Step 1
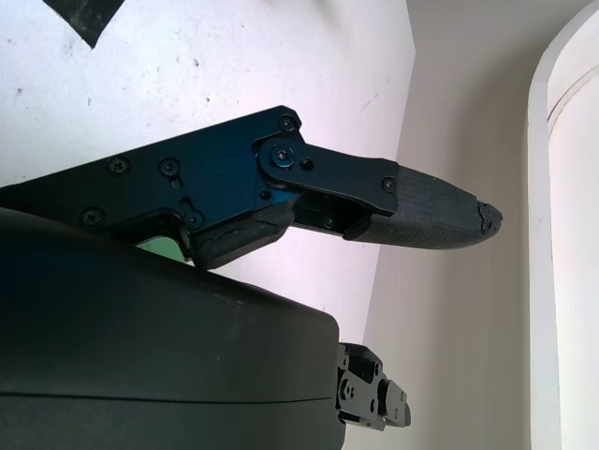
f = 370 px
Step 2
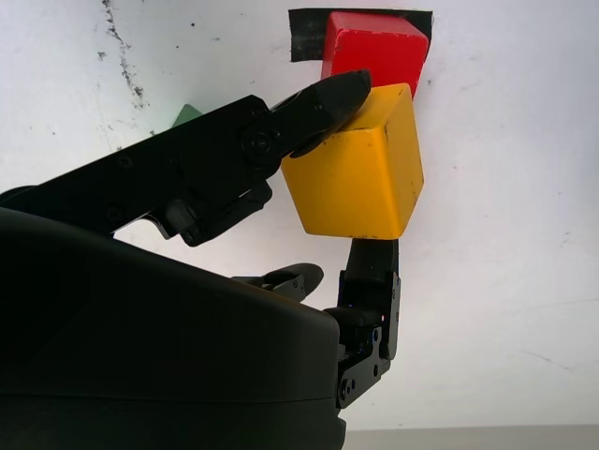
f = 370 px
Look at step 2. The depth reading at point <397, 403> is 54.6 cm.
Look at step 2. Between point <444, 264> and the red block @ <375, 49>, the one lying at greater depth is point <444, 264>.
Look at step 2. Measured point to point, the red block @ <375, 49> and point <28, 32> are 20.5 cm apart.
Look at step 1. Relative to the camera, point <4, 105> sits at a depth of 15.8 cm.
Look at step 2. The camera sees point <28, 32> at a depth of 21.8 cm.
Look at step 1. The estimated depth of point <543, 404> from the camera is 53.4 cm.
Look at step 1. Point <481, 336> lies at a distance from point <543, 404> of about 12.9 cm.
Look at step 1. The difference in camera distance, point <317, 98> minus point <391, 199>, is 35.3 cm.
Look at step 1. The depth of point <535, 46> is 86.9 cm.
